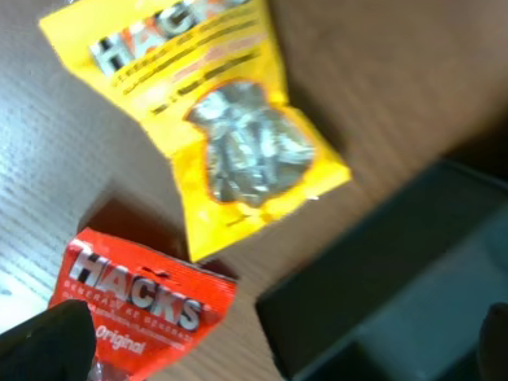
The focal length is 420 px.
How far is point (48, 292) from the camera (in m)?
0.267
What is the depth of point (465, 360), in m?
0.393
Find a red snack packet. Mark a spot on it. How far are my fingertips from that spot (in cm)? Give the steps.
Where the fingertips would meet: at (278, 324), depth ~ 9.5 cm
Red snack packet: at (160, 302), depth ~ 26.8 cm
Ahead = object depth - fingertip depth = 26.8 - 9.5 = 17.3 cm
Right of the fingertips ~ -7.8 cm
Down from the fingertips ~ 4.8 cm
Straight-line distance = sqrt(ahead**2 + right**2 + down**2) = sqrt(17.3**2 + (-7.8)**2 + 4.8**2) = 19.6 cm
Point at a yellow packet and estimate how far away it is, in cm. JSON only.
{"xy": [163, 39], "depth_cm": 21.6}
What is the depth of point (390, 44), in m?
0.283
